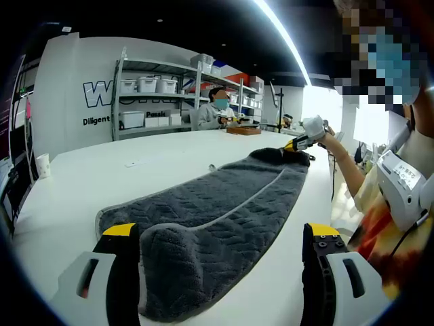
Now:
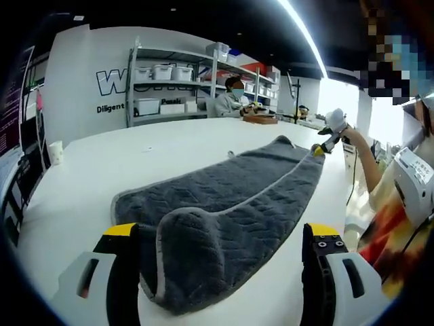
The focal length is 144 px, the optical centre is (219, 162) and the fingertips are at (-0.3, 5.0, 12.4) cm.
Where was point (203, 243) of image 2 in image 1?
[180, 257]
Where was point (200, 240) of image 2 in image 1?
[177, 254]
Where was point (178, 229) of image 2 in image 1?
[156, 245]
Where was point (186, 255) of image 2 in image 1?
[165, 269]
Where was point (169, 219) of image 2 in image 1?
[148, 235]
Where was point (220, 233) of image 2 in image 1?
[198, 248]
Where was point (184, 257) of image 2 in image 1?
[164, 270]
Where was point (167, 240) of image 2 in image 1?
[147, 254]
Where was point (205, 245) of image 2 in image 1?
[182, 259]
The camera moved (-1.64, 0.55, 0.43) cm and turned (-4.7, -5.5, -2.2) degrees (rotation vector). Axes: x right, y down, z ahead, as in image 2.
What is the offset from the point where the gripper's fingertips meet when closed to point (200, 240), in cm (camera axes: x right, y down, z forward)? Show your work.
In image 1: (177, 254)
Lens distortion: too large to triangulate
Depth by eye ~ 14.1 cm
Right of the camera ~ -2.1 cm
Down from the camera ~ 8.6 cm
Offset = (right, down, depth) - fingertips = (-2.1, 8.6, 14.1) - (-0.3, 5.0, 12.4) = (-1.8, 3.6, 1.7) cm
Between the fingers? no
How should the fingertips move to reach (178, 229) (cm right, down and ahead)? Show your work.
In image 1: (156, 245)
Lens distortion: too large to triangulate
Depth by eye ~ 14.5 cm
Right of the camera ~ -4.6 cm
Down from the camera ~ 7.6 cm
Offset = (right, down, depth) - fingertips = (-4.6, 7.6, 14.5) - (-0.3, 5.0, 12.4) = (-4.3, 2.6, 2.1) cm
Between the fingers? no
